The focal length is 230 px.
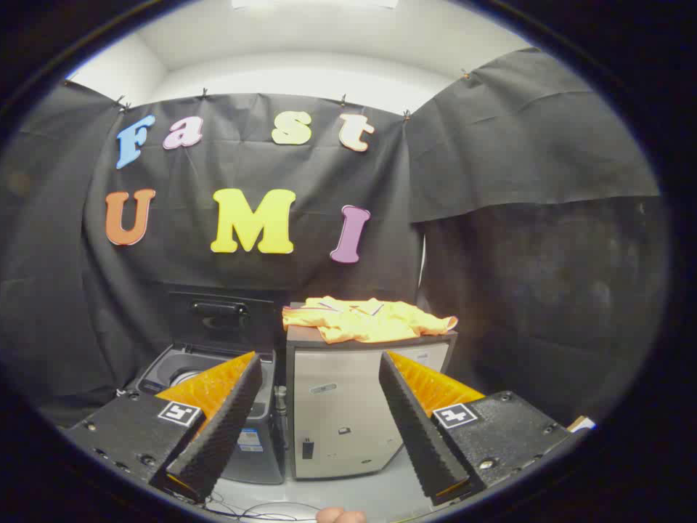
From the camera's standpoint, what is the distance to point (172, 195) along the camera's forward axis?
81.6 cm

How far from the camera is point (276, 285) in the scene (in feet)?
3.229

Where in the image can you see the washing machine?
[264,447]

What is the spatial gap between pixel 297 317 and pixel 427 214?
0.763 metres

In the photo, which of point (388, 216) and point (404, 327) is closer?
point (404, 327)

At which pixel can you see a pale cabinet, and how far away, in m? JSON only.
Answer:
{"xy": [342, 414], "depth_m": 0.435}

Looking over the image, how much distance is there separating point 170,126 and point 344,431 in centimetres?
168.0

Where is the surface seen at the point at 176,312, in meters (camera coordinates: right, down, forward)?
(-0.559, 0.193, 0.594)

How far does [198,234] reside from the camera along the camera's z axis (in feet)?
2.847

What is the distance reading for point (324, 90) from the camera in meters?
0.992

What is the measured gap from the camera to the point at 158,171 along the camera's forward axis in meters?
0.777

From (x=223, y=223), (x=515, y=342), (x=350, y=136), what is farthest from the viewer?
(x=350, y=136)

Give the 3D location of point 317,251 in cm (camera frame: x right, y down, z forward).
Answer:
(-13.5, -5.0, 102.7)

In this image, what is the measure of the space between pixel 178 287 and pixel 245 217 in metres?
0.490

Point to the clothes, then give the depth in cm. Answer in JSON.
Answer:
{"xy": [364, 318], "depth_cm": 56.1}

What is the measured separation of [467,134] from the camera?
705 millimetres

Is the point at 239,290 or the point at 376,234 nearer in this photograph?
the point at 239,290

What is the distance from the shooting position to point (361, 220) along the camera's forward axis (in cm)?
107.1

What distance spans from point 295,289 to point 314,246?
0.234 meters

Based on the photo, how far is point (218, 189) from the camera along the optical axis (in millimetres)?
879

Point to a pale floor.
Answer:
[364, 490]
